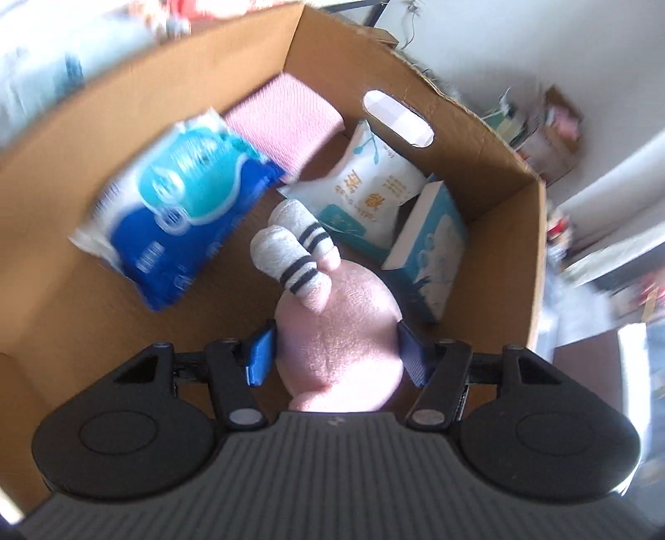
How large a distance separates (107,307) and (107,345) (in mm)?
27

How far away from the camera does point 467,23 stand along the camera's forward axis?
126.6 cm

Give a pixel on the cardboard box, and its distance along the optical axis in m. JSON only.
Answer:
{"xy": [125, 137], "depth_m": 0.156}

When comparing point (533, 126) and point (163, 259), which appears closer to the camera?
point (163, 259)

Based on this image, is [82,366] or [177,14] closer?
[82,366]

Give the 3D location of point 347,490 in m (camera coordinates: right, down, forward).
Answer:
(0.002, 0.038, 0.039)

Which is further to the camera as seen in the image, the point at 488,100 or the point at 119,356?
the point at 488,100

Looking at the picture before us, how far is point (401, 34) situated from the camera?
1.507m

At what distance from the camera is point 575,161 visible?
1.168 metres

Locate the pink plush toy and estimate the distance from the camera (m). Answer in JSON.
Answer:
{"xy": [339, 332], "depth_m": 0.123}

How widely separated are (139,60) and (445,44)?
73.29 inches

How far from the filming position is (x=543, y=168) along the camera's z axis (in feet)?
4.314

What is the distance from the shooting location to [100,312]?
16.9 centimetres

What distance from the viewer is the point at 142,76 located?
0.441 ft

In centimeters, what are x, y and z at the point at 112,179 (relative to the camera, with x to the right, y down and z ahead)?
(-15.3, -5.0, 16.7)

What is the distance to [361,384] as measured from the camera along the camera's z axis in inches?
4.55

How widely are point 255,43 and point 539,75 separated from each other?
70.91 inches

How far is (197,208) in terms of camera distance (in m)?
0.187

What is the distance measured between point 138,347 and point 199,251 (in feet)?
0.270
